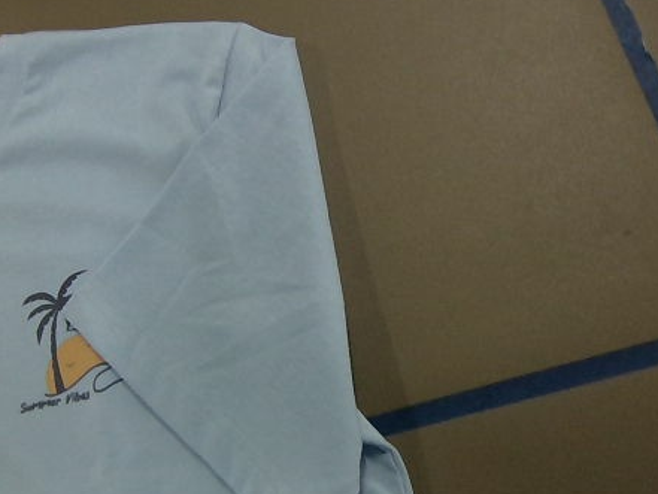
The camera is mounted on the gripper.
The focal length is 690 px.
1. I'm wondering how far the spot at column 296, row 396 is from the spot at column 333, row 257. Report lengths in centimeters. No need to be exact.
Approx. 7 cm.
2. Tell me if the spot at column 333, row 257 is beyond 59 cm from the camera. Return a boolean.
False
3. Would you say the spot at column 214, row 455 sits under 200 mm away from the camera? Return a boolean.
False
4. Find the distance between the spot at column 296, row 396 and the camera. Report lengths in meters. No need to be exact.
Approx. 0.29 m.
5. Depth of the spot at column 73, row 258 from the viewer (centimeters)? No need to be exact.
Approx. 37 cm.
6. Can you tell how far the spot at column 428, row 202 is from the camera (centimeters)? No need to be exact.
Approx. 32 cm.
